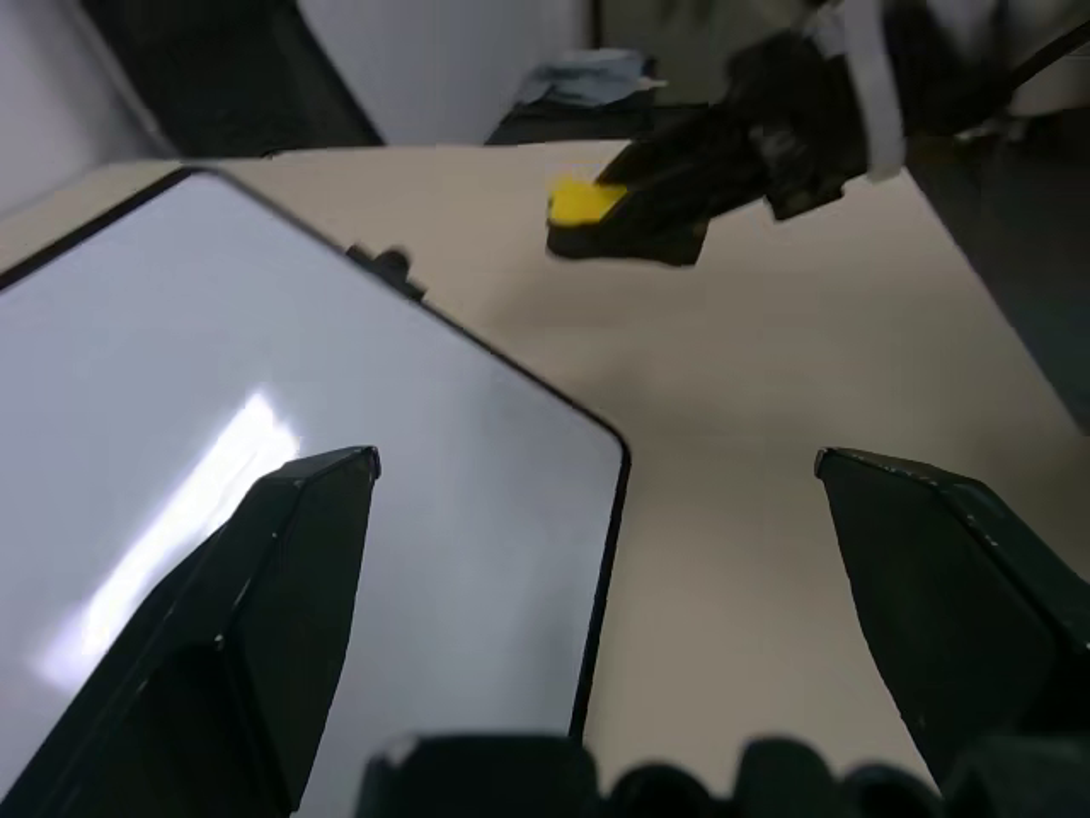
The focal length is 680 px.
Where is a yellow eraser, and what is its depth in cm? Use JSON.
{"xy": [581, 203], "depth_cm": 27.0}
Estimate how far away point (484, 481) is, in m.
0.233
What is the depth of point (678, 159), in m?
0.257
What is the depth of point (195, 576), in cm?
6.4
